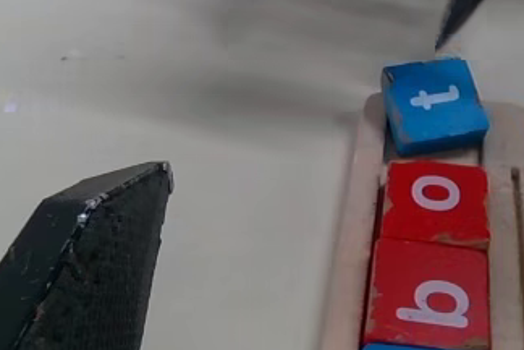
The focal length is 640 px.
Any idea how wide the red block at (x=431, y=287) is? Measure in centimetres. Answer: around 3.0 centimetres
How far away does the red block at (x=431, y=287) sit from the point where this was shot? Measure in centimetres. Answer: around 16.6 centimetres
